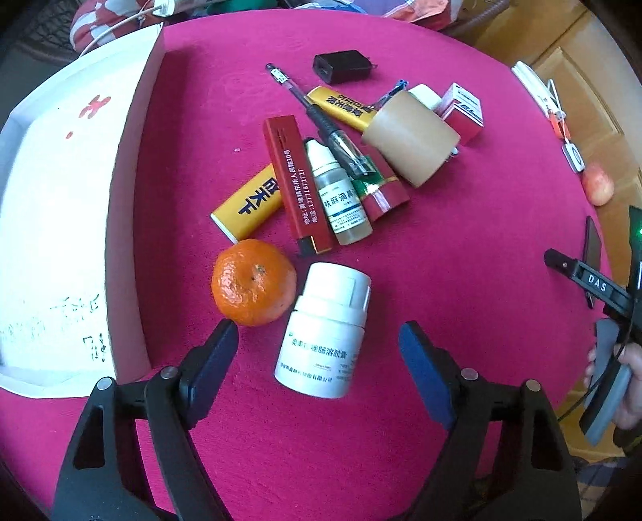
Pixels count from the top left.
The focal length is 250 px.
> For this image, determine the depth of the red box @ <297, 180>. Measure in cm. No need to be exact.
12 centimetres
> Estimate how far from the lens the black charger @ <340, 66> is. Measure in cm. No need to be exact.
15 centimetres
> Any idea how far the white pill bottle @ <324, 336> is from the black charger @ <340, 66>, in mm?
196 millimetres
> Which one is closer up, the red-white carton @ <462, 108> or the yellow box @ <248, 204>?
The yellow box
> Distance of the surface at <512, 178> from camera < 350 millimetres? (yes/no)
Yes
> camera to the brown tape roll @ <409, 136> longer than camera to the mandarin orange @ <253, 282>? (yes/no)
Yes
